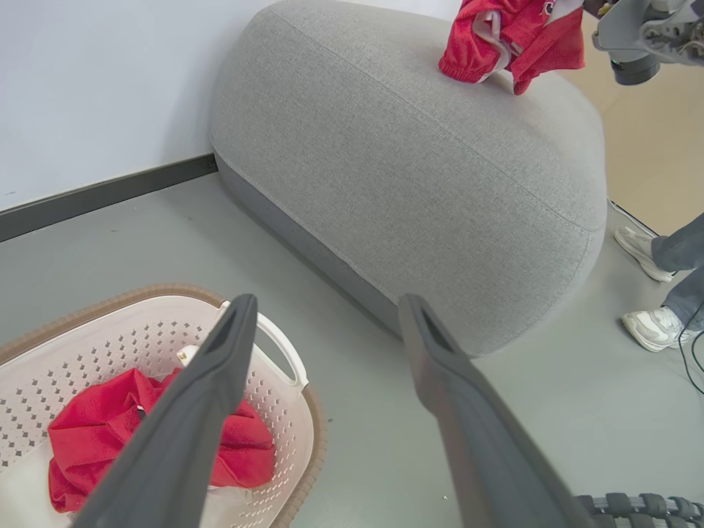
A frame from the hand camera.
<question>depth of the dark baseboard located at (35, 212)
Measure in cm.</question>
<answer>45.0 centimetres</answer>
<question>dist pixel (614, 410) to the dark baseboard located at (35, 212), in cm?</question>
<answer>106.9 centimetres</answer>
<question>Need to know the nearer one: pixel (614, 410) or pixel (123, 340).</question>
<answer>pixel (123, 340)</answer>
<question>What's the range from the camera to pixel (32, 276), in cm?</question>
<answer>42.7 centimetres</answer>
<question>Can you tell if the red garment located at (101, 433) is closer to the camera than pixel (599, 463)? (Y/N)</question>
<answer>Y</answer>
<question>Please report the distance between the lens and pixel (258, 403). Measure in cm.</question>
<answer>36.9 centimetres</answer>
